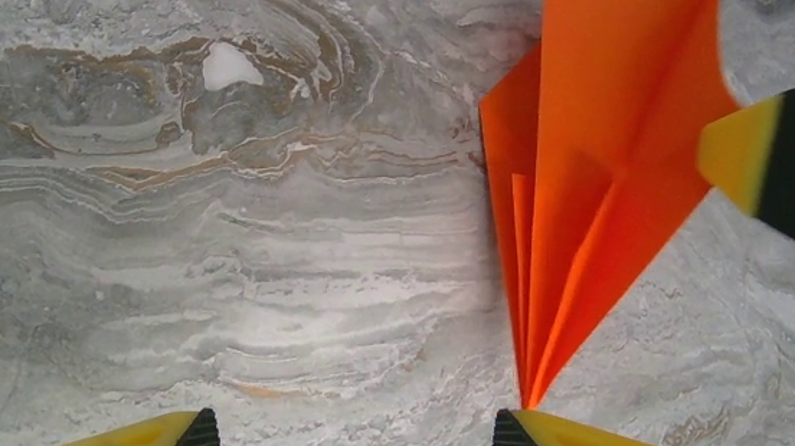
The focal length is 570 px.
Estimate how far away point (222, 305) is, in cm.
18.7
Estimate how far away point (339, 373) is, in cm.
20.1
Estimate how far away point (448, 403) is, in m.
0.22
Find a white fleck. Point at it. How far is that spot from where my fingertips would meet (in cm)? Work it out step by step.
Where the fingertips would meet: at (356, 442), depth ~ 9.3 cm
White fleck: at (228, 66), depth ~ 20.2 cm
Forward = object depth - fingertip depth = 20.2 - 9.3 = 10.9 cm
Right of the fingertips ~ -4.4 cm
Down from the fingertips ~ -9.3 cm
Distance = sqrt(forward**2 + right**2 + down**2) = sqrt(10.9**2 + (-4.4)**2 + (-9.3)**2) = 15.0 cm
